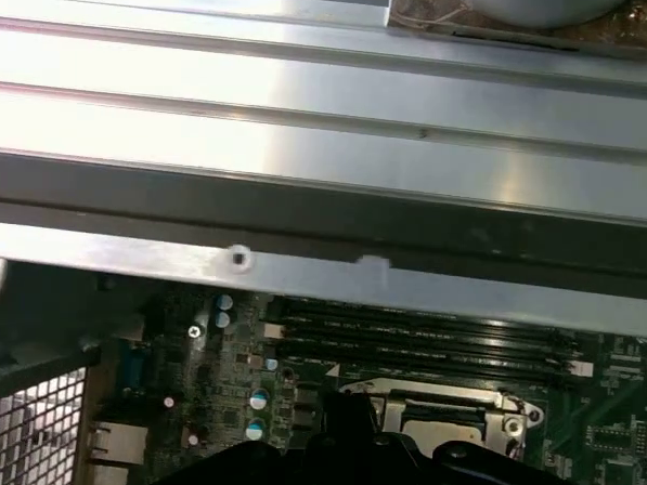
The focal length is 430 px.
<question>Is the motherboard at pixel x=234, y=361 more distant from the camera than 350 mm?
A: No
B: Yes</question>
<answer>A</answer>
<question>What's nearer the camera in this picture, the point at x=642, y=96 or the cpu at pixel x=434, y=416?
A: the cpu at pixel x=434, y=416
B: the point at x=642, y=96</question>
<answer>A</answer>
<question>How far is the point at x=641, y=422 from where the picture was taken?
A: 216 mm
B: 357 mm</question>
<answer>A</answer>
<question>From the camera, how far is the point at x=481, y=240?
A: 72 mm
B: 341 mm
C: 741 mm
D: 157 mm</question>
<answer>A</answer>
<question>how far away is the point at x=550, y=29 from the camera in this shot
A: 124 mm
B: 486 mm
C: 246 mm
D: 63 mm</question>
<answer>C</answer>
